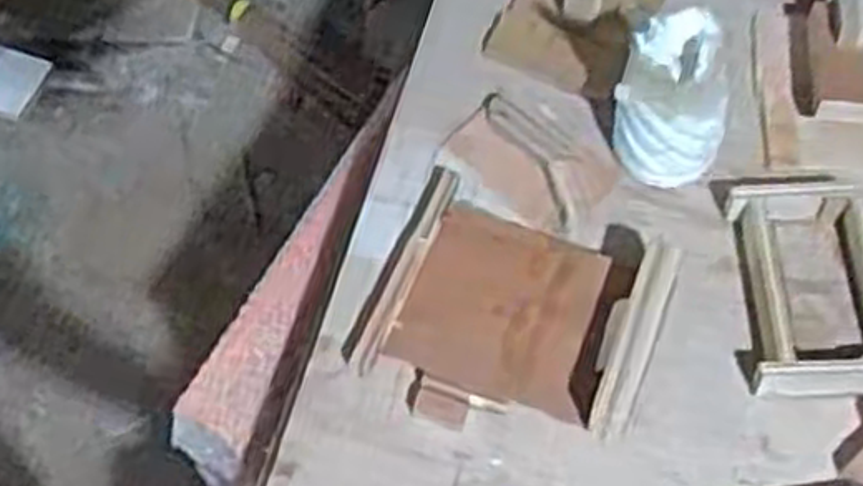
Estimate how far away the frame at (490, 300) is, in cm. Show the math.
Endpoints: (382, 271), (648, 365)
Real size: about 15.5 cm
Size in the image = sqrt((648 - 382)^2 + (365 - 271)^2) = 282 px
Focal length: about 1190 px
Distance from the camera = focal length * real size / size in the image = 1190 * 15.5 / 282 = 65.4 cm
